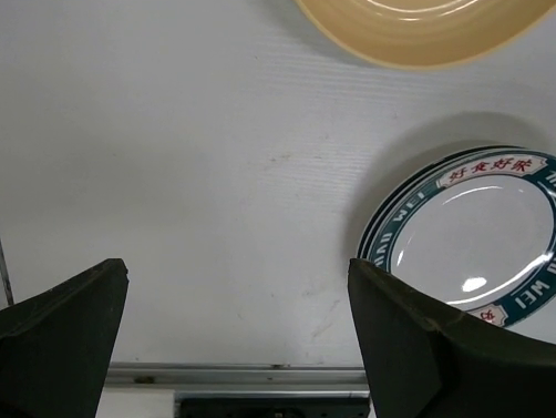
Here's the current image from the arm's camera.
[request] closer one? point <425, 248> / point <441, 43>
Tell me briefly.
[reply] Point <441, 43> is closest.
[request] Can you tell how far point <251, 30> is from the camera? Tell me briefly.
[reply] Roughly 0.264 m from the viewpoint.
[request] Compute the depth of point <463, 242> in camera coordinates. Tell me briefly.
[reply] It's 0.356 m away.
